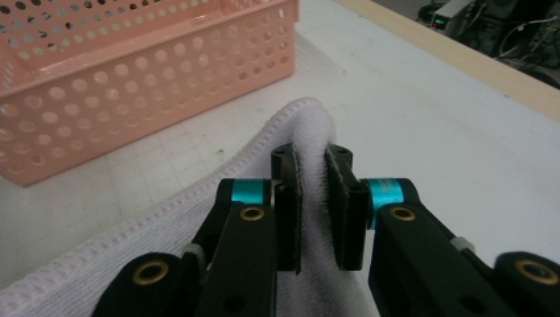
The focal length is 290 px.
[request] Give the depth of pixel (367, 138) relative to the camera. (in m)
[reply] approx. 0.240 m
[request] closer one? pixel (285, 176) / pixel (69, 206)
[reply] pixel (285, 176)
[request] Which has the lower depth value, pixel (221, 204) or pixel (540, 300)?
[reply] pixel (540, 300)
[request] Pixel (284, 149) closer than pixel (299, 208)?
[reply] no
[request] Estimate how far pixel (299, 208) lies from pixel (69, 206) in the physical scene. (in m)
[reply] approx. 0.221 m
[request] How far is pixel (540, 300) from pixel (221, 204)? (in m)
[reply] approx. 0.069 m
